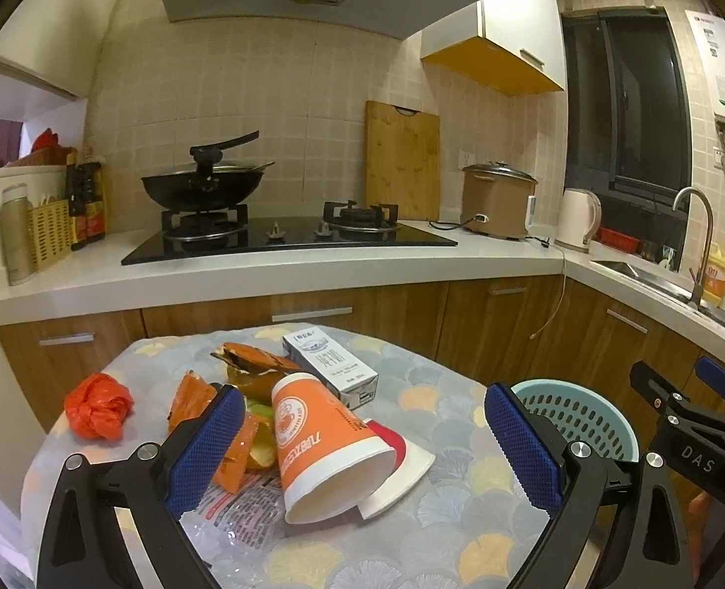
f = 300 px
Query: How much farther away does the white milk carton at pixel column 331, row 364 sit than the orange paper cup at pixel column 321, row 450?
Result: 6.6 inches
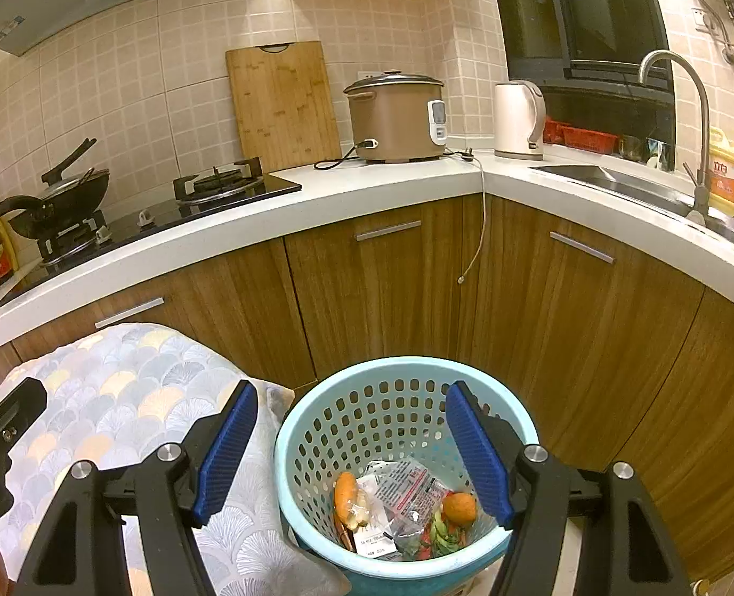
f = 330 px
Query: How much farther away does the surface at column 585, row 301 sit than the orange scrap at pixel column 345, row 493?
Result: 5.9 inches
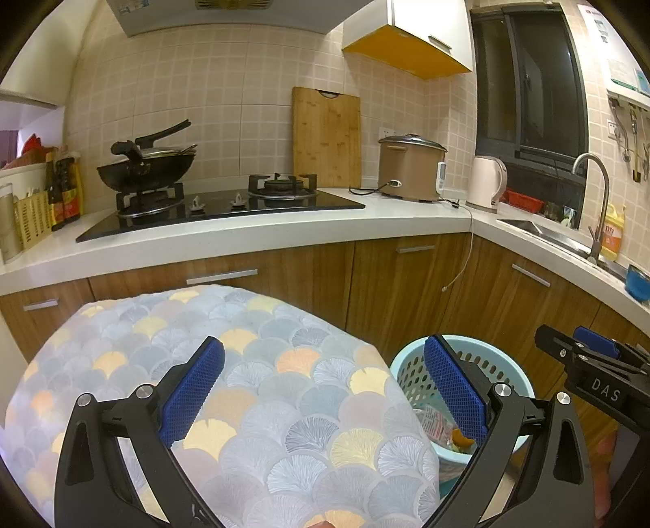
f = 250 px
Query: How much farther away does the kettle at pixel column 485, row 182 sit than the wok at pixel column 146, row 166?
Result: 16.6 inches
